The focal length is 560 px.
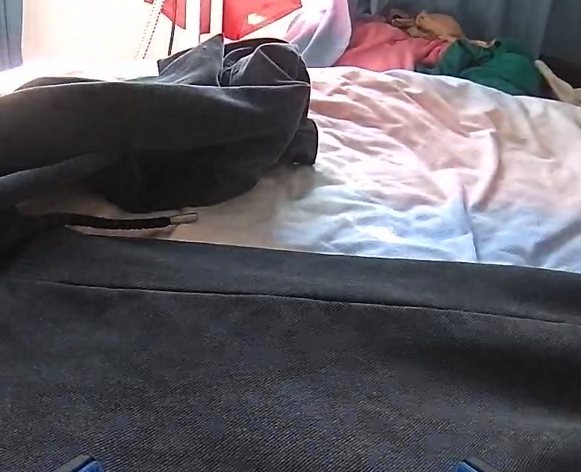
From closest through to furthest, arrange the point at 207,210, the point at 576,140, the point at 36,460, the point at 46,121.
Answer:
the point at 36,460, the point at 46,121, the point at 207,210, the point at 576,140

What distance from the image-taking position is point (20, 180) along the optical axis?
301 millimetres

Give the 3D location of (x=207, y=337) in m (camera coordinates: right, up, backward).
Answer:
(-0.036, -0.044, -0.238)

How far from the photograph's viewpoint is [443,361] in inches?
9.46

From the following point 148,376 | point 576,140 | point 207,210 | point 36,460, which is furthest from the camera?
point 576,140

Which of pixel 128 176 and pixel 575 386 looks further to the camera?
pixel 128 176

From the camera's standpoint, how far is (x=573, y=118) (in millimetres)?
700

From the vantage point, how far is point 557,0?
5.310ft

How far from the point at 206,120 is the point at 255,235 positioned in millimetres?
96

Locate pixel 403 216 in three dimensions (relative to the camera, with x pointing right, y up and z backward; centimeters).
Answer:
(8.4, 1.5, -41.5)

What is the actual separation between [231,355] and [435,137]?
416mm

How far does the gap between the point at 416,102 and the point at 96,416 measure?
1.833 ft

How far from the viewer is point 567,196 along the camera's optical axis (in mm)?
498

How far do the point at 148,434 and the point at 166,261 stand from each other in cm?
11.7

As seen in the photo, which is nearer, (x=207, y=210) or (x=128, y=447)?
(x=128, y=447)

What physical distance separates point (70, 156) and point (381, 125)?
0.350 m

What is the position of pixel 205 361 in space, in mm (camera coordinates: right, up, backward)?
(-35, -51, -226)

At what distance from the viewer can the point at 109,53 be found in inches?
68.29

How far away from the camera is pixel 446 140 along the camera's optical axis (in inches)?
22.43

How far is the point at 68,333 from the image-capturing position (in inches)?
9.08

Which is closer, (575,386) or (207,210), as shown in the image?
(575,386)

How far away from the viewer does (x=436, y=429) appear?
0.202 meters

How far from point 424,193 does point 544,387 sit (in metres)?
0.247
